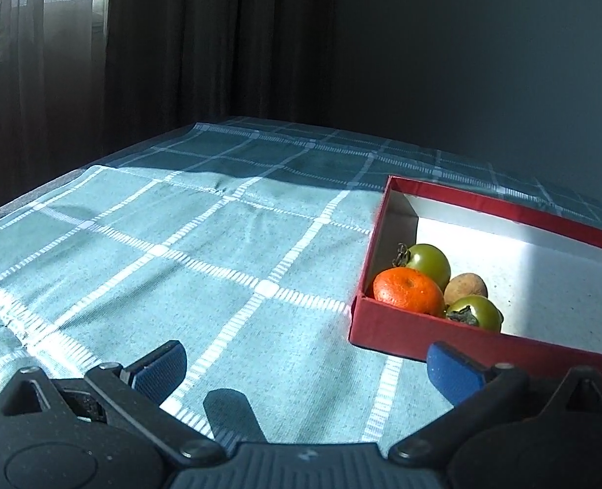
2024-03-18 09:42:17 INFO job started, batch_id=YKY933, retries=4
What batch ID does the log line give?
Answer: The batch ID in the log line is YKY933.
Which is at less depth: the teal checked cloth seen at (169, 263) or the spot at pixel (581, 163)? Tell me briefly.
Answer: I'd say the teal checked cloth seen at (169, 263).
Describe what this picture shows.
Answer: A robot gripper faces a table with a teal and white checked cloth, where a red box with a white interior holds an orange fruit, two green fruits and a brownish round item.
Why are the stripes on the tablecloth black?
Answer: The stripes on the tablecloth are white, not black.
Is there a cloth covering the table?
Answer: Yes, there is.
